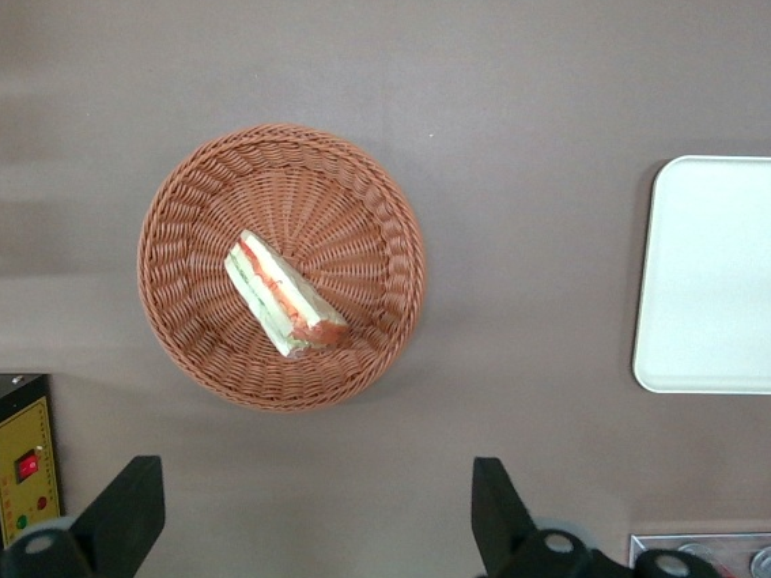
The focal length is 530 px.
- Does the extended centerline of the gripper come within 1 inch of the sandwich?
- No
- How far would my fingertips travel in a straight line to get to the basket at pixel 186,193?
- 17.4 inches
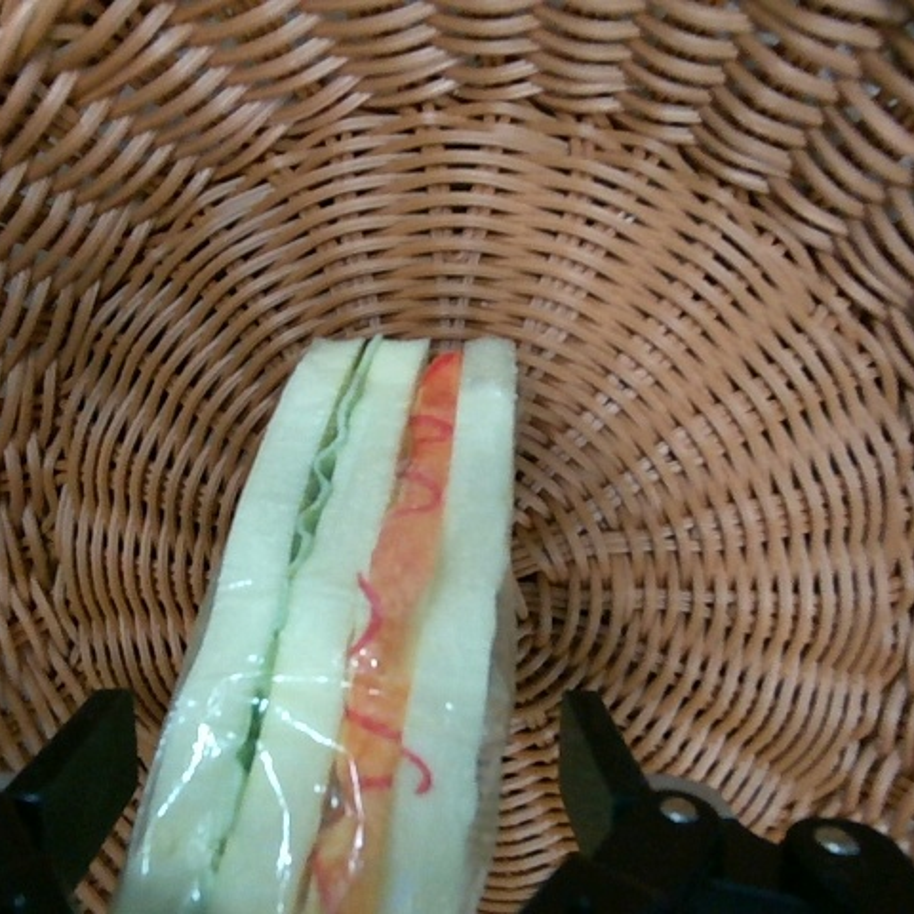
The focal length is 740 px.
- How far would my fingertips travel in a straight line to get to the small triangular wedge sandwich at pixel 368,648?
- 2.0 inches
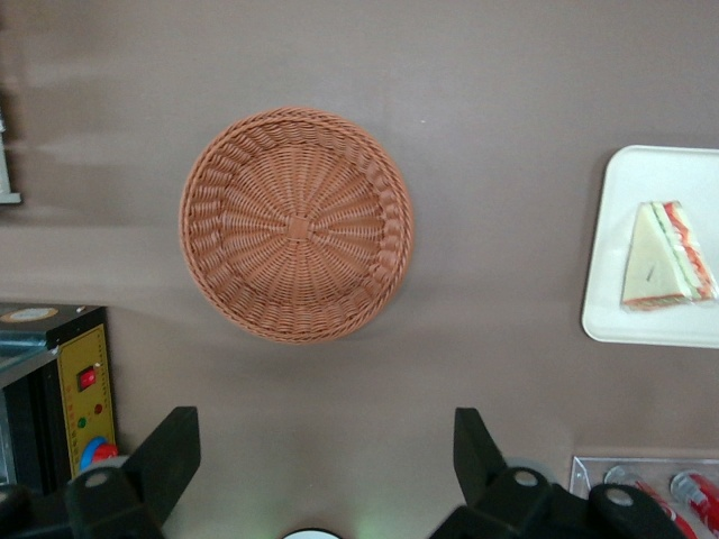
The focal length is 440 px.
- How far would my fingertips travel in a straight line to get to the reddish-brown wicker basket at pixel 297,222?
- 17.5 inches
